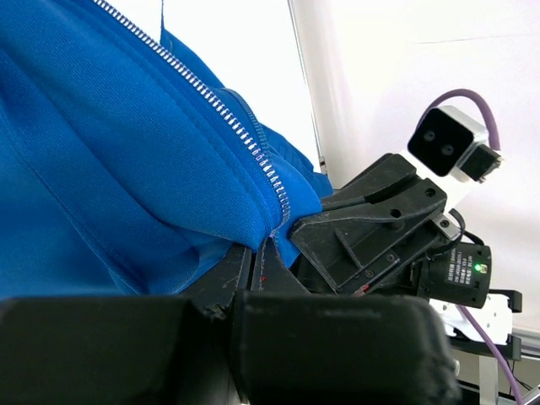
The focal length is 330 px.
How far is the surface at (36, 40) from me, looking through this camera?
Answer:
104 mm
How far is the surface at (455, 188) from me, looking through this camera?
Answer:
249 mm
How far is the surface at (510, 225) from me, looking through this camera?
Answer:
596 mm
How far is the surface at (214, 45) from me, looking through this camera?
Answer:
486 mm
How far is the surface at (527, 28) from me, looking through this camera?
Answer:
490 mm
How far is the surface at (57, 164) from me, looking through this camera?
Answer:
121 mm
